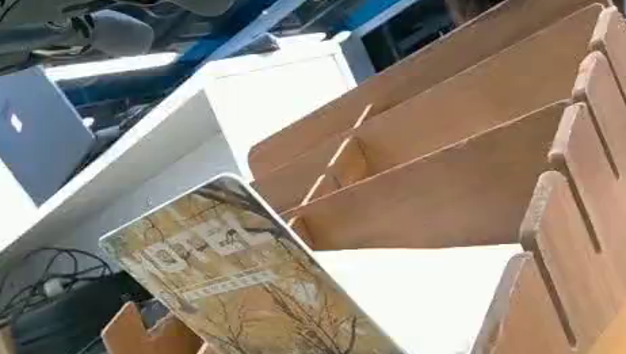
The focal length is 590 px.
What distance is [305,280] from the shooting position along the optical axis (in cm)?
10.4

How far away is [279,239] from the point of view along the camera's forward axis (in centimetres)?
9.9

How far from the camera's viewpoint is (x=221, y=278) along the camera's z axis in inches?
4.56

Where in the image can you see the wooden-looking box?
(619, 220)

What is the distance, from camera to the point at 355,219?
0.20m

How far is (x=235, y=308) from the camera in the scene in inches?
4.80

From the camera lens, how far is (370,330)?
0.11 m
